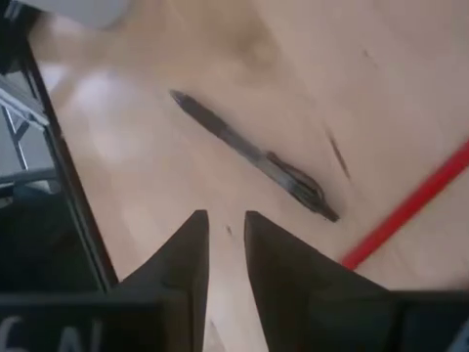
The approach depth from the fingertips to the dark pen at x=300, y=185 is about 7.4 centimeters.
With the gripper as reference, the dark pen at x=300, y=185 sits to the right.
